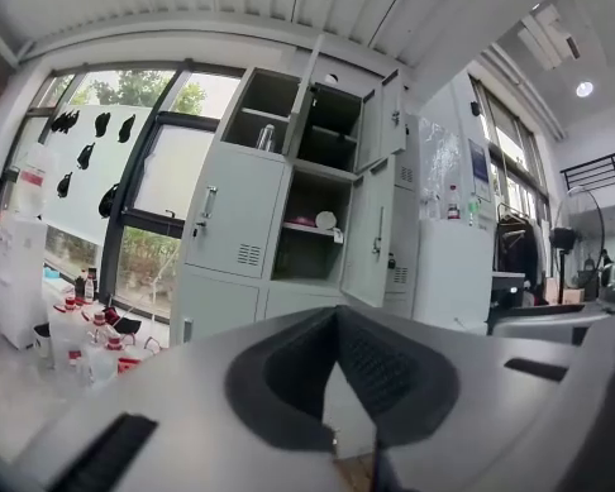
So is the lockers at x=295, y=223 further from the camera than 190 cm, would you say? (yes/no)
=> No
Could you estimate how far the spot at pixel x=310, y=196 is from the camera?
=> About 102.1 cm
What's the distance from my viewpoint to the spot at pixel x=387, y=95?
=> About 56.3 cm
